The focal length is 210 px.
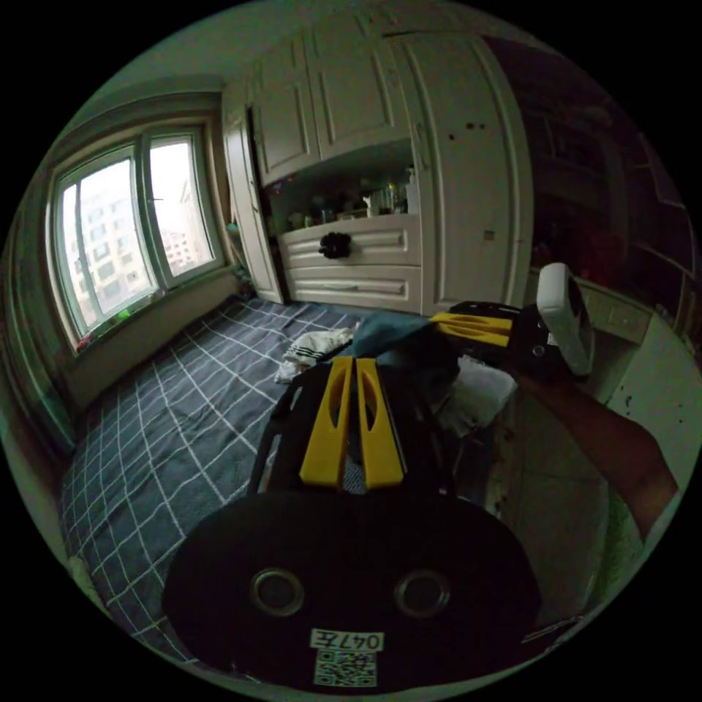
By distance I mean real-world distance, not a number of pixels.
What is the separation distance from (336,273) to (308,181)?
693 mm

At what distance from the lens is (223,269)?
5.155 ft

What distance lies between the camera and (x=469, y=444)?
1.764 ft

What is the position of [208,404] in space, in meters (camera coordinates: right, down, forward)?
(-0.666, 0.216, 0.787)

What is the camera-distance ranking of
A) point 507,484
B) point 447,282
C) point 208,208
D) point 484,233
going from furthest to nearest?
1. point 208,208
2. point 447,282
3. point 484,233
4. point 507,484

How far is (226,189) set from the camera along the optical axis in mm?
1260

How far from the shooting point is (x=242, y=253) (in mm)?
1533

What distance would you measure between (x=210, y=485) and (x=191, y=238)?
6.712ft

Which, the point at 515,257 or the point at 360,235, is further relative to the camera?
the point at 360,235

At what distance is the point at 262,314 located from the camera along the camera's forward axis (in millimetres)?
1502

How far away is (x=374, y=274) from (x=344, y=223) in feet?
1.10

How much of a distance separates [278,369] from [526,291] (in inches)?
48.48

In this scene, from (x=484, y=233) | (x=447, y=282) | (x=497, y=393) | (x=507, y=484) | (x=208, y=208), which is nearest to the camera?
(x=507, y=484)

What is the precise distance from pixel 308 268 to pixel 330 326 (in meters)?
0.44

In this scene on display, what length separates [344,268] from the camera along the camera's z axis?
44.89 inches

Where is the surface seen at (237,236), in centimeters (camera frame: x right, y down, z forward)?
(-102.2, -103.5, 144.2)

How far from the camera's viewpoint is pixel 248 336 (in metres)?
1.25

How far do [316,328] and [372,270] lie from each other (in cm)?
46.2

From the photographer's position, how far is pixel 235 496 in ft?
1.52

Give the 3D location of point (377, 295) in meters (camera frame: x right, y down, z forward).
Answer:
(0.125, -0.343, 1.125)

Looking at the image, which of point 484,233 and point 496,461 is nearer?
point 496,461

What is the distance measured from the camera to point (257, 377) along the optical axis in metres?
0.90

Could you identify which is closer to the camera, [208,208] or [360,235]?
[360,235]
